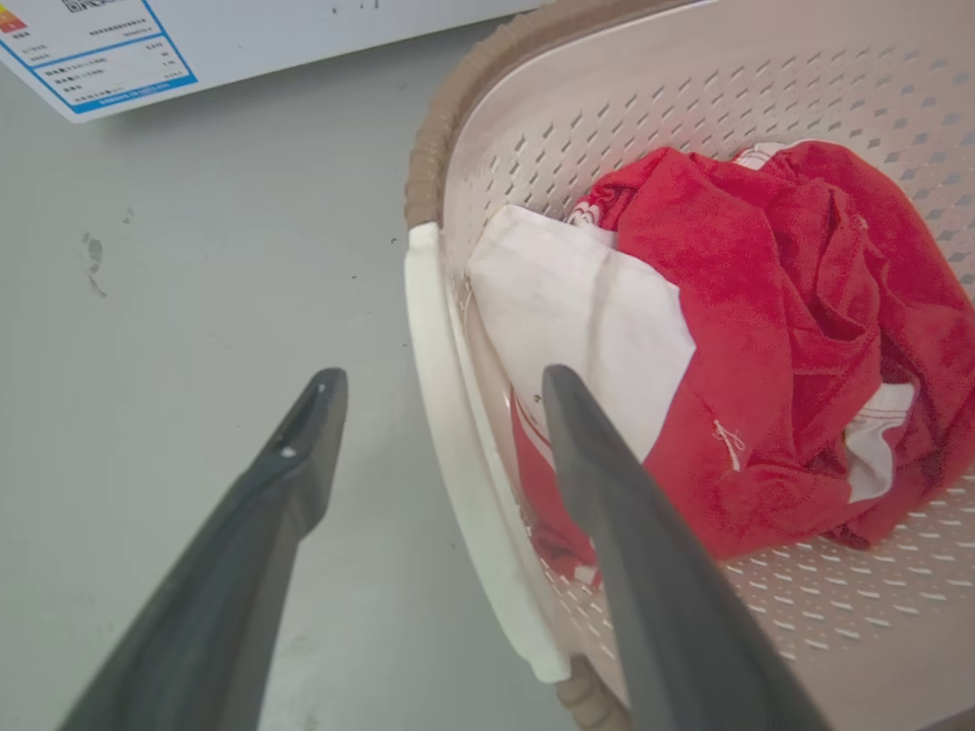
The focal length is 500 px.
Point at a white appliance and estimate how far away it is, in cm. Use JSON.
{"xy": [109, 57], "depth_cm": 26.5}
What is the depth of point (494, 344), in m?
0.26
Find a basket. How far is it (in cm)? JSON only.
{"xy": [939, 625], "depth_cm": 16.7}
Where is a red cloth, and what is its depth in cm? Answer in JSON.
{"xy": [827, 308], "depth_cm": 22.4}
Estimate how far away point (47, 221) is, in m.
0.32
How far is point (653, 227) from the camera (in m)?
0.24
